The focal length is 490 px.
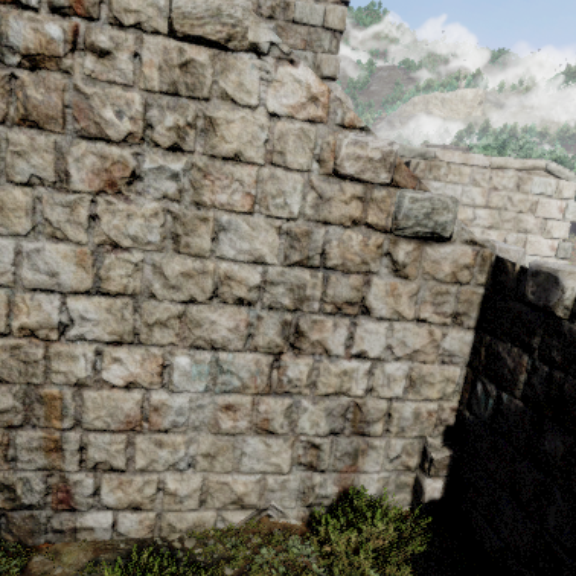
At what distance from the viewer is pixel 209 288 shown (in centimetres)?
492

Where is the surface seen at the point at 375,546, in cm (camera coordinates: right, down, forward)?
(95, 281, 512)

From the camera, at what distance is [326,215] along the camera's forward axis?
199 inches

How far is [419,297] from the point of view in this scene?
5.48 meters

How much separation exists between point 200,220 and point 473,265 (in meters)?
3.07

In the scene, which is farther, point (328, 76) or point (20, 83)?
point (328, 76)

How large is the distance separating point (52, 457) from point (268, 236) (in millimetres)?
3176

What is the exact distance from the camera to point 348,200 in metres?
5.09

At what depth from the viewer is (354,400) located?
18.2 ft

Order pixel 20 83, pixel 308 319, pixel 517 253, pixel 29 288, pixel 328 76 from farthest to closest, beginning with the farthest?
pixel 328 76 → pixel 517 253 → pixel 308 319 → pixel 29 288 → pixel 20 83

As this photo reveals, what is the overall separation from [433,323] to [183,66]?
3704 millimetres

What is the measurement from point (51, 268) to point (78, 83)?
5.45 feet

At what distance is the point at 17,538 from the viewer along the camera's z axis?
501 cm

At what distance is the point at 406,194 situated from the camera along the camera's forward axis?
512 cm

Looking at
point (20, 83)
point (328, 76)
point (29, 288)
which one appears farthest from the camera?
point (328, 76)

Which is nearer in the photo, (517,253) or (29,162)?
(29,162)

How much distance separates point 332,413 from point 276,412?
2.18 ft

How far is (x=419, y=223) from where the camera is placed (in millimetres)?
5212

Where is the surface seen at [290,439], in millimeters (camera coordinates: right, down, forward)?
(26, 1734, 5438)

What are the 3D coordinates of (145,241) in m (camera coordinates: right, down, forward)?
(-1.37, -0.43, 4.71)

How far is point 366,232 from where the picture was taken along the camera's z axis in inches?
204

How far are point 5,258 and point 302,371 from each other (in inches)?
122
